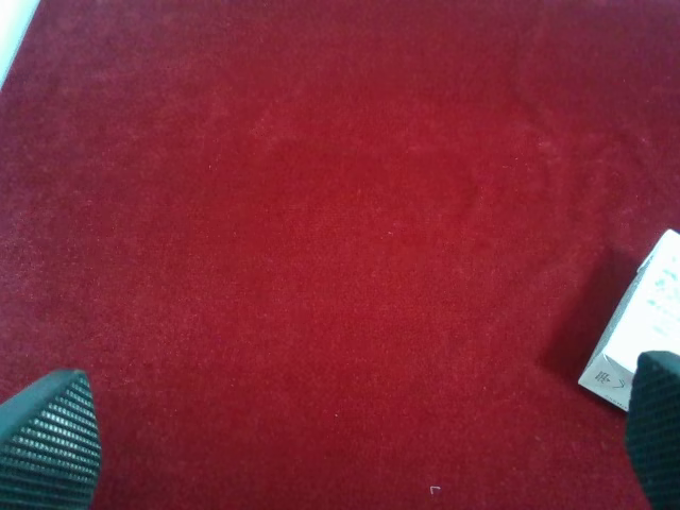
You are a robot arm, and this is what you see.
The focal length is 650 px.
Along where the gripper points, the separation between its tips and the white-and-blue carton at (638, 340) is 21 centimetres.
From the hand's current position, the white-and-blue carton at (638, 340) is to the right.
